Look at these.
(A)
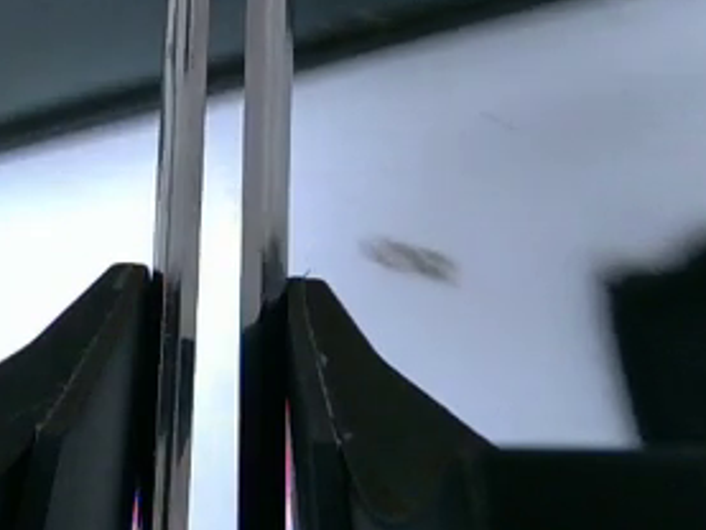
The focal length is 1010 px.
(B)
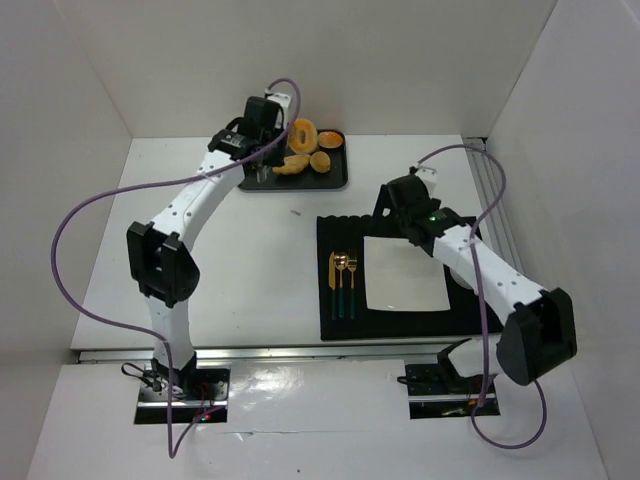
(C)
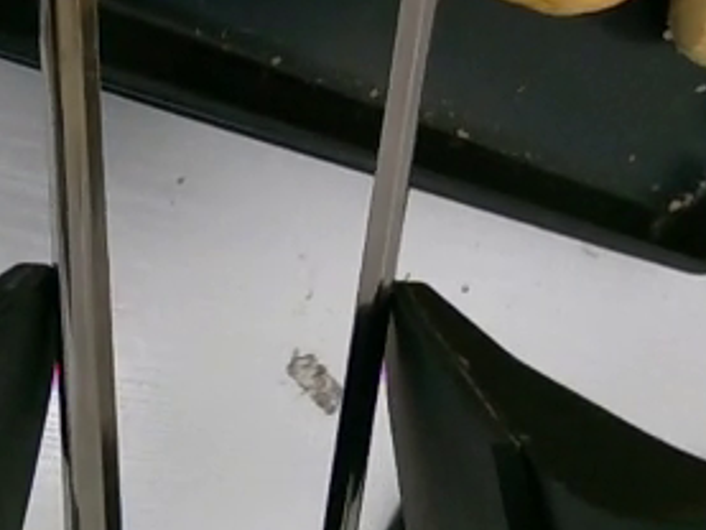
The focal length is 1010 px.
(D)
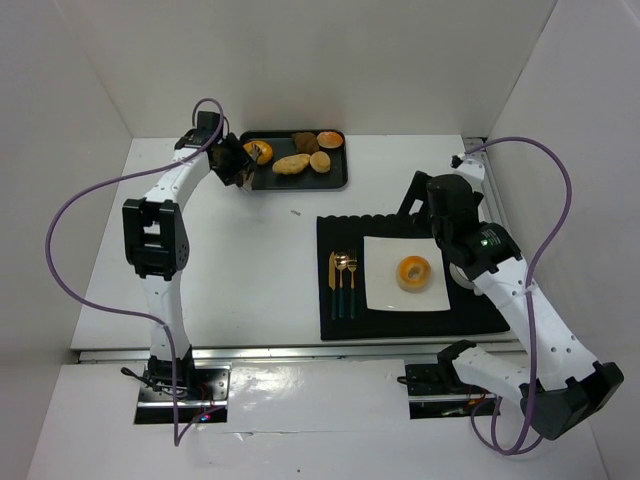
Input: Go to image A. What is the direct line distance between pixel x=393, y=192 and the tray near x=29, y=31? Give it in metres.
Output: 0.146
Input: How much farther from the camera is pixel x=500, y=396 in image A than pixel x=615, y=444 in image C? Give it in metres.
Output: 0.285
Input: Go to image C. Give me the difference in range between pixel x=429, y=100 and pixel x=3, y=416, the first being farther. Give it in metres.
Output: 0.170
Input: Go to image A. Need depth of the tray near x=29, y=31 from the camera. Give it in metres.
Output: 0.355
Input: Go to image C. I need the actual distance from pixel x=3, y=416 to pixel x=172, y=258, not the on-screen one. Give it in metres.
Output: 0.147
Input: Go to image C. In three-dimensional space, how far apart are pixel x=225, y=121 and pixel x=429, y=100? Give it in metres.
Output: 0.081
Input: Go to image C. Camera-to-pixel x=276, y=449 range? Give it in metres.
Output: 0.319
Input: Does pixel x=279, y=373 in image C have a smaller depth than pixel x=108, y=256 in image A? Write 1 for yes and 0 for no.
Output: 1
